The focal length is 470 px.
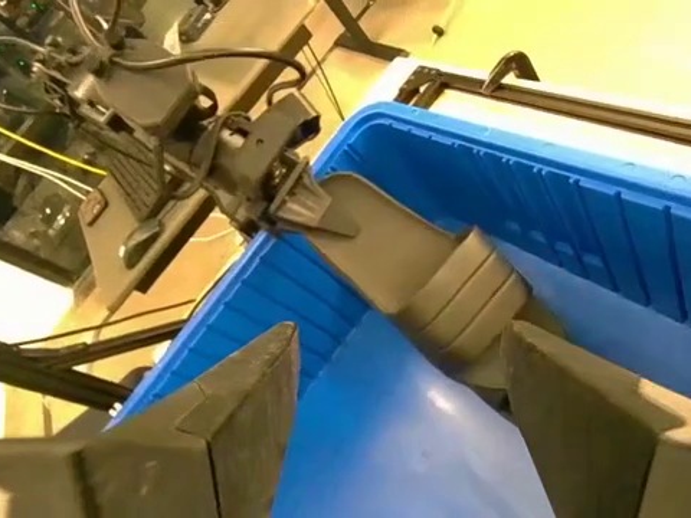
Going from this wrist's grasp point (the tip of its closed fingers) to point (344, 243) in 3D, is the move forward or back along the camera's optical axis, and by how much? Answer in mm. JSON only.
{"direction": "forward", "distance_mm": 288}

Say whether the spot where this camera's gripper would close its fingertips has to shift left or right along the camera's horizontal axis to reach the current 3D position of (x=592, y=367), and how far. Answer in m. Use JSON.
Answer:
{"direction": "right", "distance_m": 0.028}

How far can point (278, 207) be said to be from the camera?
0.38 m

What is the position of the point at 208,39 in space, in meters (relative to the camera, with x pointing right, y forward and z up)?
(-0.359, 1.230, 0.575)

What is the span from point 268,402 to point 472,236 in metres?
0.29

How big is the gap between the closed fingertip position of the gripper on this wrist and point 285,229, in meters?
0.32

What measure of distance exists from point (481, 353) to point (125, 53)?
0.34 meters

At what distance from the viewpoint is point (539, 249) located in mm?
502

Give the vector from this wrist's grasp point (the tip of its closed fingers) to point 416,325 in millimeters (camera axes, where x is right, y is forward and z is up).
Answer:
(39, 241, -32)

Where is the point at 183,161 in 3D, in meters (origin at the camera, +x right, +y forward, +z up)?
(-0.128, 0.375, 0.077)

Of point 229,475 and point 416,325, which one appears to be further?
point 416,325

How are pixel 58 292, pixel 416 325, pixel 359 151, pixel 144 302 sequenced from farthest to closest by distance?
pixel 58 292, pixel 144 302, pixel 359 151, pixel 416 325

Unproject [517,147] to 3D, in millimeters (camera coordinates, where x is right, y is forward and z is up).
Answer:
(139, 372, 90)

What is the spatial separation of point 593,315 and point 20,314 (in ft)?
11.88

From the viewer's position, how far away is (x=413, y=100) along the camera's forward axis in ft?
2.64

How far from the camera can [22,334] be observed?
10.256 feet

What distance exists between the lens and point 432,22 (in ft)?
7.92

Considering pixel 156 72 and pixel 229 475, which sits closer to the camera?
pixel 229 475

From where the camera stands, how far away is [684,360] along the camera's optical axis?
0.40m

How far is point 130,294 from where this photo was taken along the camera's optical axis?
0.99 meters

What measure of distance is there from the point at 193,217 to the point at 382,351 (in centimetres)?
59.3

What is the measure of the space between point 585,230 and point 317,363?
369mm

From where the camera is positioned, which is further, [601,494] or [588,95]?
[588,95]

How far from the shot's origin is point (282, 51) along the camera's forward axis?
95.1 centimetres

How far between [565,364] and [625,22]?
6.770 feet

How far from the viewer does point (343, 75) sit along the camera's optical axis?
2603mm

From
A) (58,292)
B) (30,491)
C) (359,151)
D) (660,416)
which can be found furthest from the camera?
(58,292)
